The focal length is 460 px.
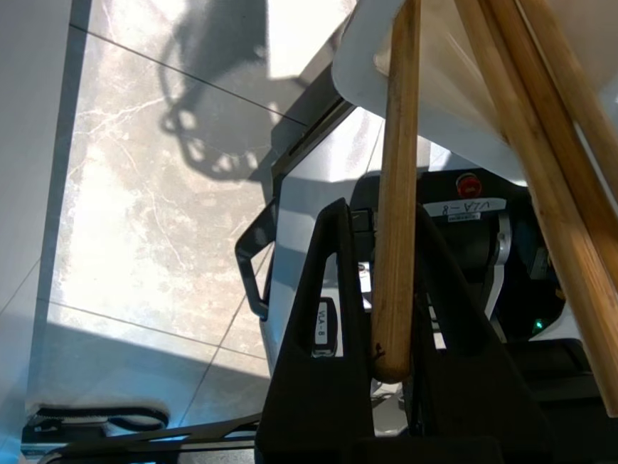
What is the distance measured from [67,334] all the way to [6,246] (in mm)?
466

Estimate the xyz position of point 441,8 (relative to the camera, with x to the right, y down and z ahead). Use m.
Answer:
(0.046, -0.077, 0.158)

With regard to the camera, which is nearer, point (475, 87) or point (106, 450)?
point (475, 87)

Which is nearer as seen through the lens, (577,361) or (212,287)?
(577,361)

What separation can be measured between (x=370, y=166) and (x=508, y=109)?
0.378 meters

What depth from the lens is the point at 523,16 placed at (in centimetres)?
14.0

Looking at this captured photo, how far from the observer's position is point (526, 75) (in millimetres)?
131

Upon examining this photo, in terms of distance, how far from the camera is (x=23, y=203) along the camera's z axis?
65.3 cm

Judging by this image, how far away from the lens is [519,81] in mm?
132

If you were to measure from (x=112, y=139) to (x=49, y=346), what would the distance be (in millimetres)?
572

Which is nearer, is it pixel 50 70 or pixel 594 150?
pixel 594 150

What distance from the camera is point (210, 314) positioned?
1.010 m

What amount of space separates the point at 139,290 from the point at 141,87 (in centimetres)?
43.4

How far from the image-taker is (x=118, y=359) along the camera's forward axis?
1102 millimetres

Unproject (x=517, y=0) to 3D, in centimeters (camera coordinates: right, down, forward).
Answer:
(6.6, -7.3, 14.3)

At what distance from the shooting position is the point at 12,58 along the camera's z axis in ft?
1.643

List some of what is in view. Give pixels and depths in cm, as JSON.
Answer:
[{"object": "caddy", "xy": [362, 82], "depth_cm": 12.3}]

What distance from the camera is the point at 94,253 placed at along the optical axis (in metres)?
0.902
